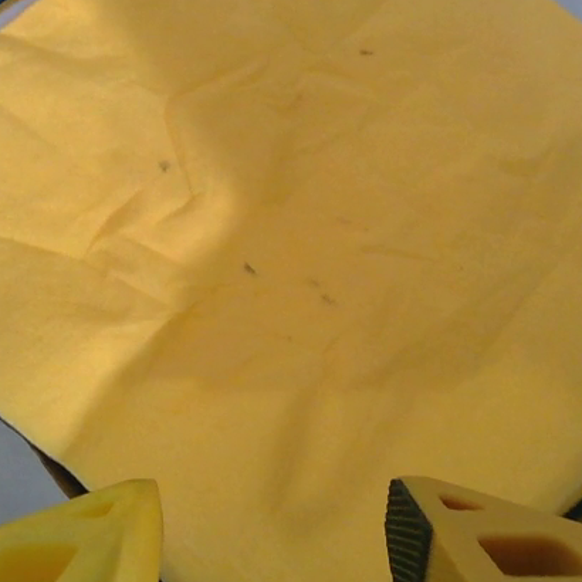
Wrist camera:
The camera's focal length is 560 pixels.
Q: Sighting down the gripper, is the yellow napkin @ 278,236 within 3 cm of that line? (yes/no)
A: yes
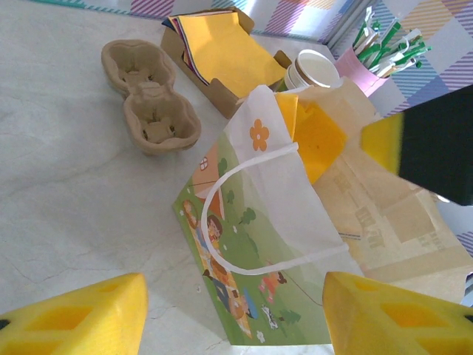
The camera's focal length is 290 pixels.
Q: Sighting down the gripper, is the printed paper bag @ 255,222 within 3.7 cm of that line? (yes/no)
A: no
